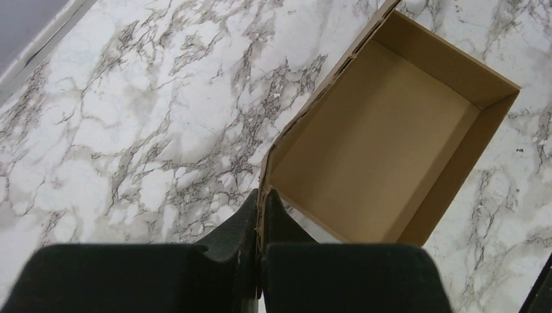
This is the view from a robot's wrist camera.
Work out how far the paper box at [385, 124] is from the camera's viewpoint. The estimated depth of the paper box at [385, 124] from the camera is 37.0 cm.
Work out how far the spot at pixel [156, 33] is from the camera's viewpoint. The estimated depth of the spot at pixel [156, 33] from the camera is 40.2 cm.
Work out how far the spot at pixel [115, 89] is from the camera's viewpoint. The estimated depth of the spot at pixel [115, 89] from the camera is 39.0 cm.
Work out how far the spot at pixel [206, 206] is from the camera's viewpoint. The estimated depth of the spot at pixel [206, 206] from the camera is 36.2 cm.
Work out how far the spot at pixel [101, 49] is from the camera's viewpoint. The estimated depth of the spot at pixel [101, 49] from the camera is 40.0 cm.
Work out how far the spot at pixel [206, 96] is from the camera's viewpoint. The estimated depth of the spot at pixel [206, 96] from the camera is 38.6 cm.
